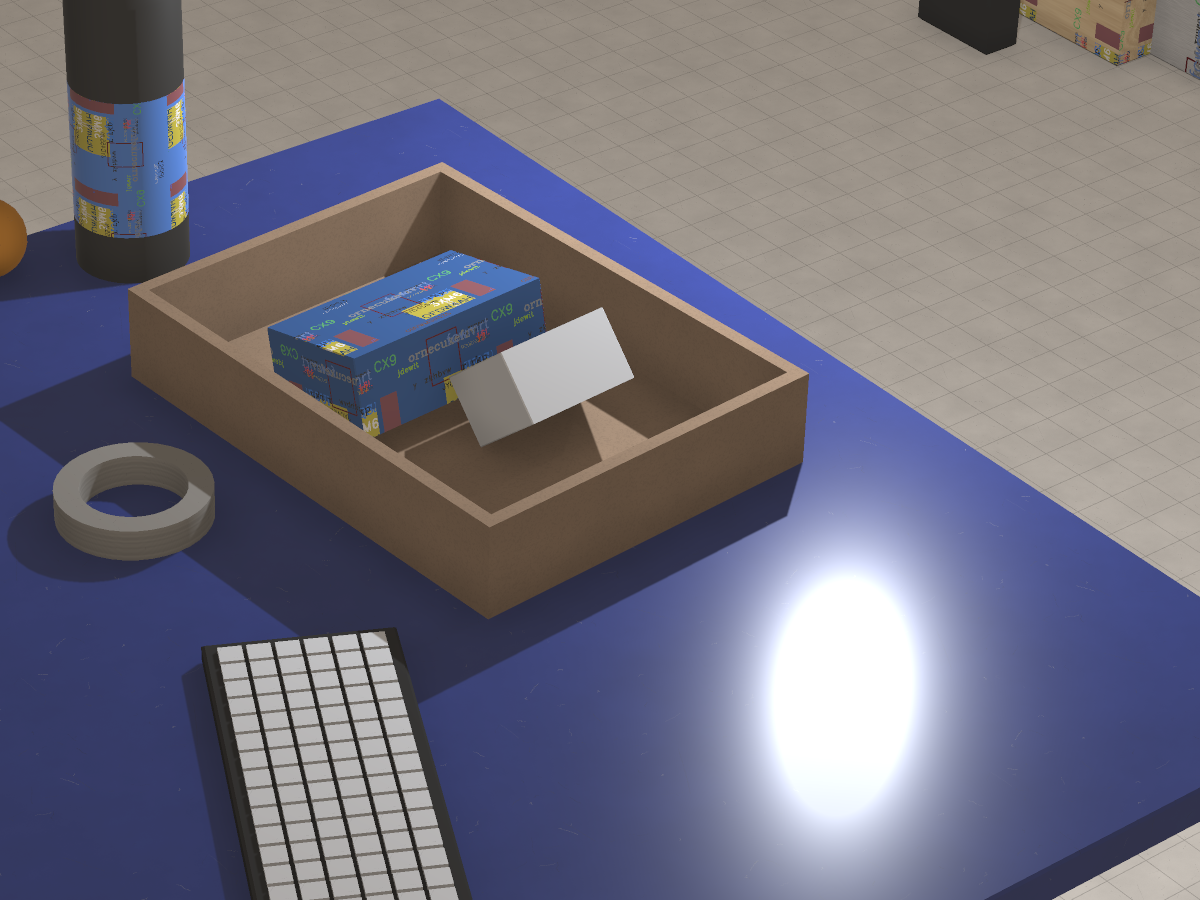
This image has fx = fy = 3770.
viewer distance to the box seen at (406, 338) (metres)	2.68
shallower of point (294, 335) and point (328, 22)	point (294, 335)
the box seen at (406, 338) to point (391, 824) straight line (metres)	0.47
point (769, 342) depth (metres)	2.85
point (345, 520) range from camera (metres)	2.63
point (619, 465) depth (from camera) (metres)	2.56
